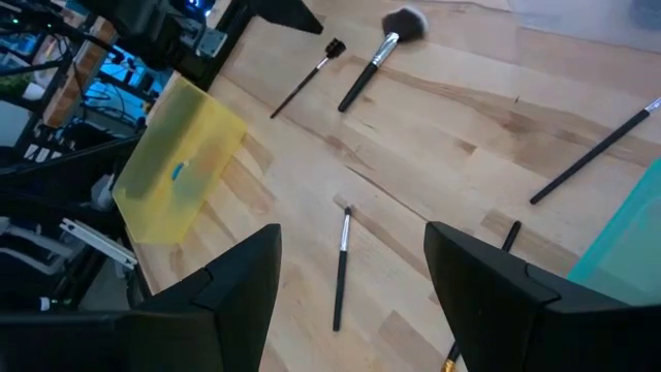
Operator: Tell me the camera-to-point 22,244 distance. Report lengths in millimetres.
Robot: 1759 millimeters
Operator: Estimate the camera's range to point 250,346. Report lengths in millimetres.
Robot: 75 millimeters
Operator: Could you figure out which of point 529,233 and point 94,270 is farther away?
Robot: Point 94,270
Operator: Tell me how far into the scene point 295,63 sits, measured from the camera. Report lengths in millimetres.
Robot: 528 millimeters
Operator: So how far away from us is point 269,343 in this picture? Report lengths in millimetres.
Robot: 396 millimeters
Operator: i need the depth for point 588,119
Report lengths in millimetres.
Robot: 278 millimeters
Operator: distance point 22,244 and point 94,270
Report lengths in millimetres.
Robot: 1550 millimeters
